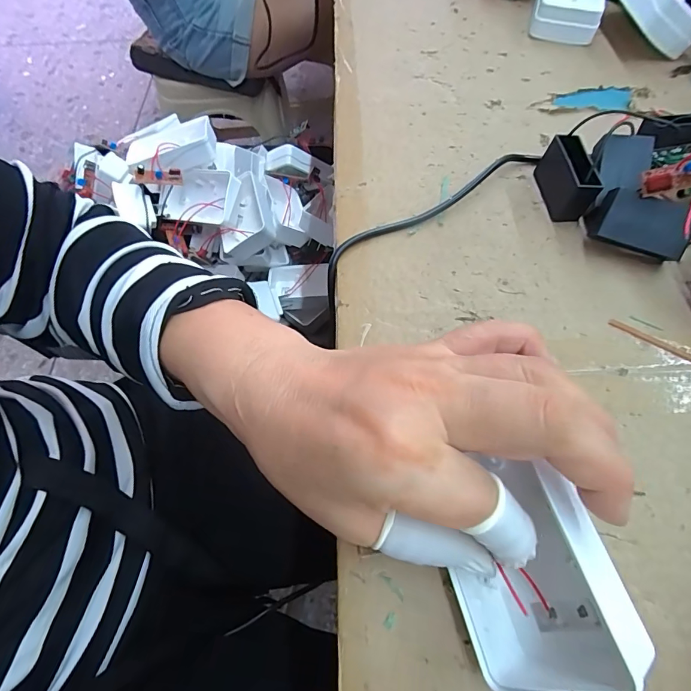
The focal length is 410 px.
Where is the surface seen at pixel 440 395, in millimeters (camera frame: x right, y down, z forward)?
(30, 16, 127)

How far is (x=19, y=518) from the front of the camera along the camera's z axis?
0.801 ft

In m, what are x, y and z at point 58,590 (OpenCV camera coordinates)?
(-0.176, 0.150, 0.249)

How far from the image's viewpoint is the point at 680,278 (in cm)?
24.5

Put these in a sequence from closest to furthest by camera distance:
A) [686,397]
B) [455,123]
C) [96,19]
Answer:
[686,397]
[455,123]
[96,19]

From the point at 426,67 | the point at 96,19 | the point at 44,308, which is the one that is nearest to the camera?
the point at 44,308

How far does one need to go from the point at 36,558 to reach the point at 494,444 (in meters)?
0.28

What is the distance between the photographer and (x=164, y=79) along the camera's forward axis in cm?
91.6

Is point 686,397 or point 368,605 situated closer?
point 368,605

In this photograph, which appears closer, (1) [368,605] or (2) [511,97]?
(1) [368,605]

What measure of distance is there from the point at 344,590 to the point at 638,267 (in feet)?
0.82

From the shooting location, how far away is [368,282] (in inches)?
9.70

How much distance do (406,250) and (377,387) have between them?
0.481 feet

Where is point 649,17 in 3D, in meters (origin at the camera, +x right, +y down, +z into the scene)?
(0.247, -0.267, 0.330)

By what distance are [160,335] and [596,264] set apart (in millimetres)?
256

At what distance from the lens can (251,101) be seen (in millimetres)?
948

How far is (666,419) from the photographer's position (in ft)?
0.67

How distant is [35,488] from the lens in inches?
10.07

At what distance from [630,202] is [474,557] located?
21.9cm

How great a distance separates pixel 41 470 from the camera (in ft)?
0.87

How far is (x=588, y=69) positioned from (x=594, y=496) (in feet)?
1.23

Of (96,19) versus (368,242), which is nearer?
(368,242)

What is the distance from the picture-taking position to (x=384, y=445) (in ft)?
0.39
